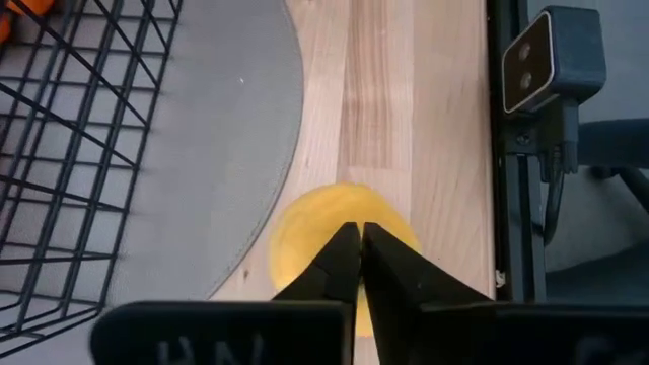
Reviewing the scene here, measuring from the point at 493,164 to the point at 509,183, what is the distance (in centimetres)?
1.6

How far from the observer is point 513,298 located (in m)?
0.18

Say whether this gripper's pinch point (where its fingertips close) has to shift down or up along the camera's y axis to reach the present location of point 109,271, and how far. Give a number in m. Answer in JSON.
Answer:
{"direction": "down", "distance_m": 0.034}

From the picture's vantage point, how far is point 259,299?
19.3 cm

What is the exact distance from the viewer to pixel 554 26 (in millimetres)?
158

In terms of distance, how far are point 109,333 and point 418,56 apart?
234mm

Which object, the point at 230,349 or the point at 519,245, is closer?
the point at 230,349

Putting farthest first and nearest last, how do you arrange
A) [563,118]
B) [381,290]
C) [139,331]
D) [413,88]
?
[413,88], [563,118], [381,290], [139,331]

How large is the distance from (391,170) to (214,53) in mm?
151

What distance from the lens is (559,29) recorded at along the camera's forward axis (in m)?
0.16

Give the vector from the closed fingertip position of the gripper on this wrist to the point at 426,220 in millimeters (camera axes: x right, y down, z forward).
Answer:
(50, 2, 90)

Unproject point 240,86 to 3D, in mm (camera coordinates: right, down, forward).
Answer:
(-60, -68, 226)

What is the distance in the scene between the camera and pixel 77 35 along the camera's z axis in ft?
0.80

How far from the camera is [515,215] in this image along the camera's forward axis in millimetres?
193

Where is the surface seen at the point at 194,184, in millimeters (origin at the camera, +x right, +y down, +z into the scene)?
(-86, -1, 212)

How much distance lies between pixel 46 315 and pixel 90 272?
3.5cm

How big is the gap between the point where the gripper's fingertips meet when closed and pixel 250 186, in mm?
117

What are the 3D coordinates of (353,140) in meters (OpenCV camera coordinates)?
(0.017, -0.029, 0.213)

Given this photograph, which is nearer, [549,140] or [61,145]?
[549,140]

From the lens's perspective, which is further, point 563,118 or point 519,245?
point 519,245

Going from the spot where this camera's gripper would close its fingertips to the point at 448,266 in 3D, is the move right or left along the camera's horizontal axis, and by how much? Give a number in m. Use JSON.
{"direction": "right", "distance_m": 0.061}

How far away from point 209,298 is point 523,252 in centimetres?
18.6

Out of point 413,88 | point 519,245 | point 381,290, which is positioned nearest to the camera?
point 381,290

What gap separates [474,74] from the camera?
22.0 cm

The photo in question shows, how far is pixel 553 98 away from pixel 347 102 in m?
0.12

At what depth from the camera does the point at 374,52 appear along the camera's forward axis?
227 mm

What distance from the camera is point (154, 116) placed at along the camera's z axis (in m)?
0.23
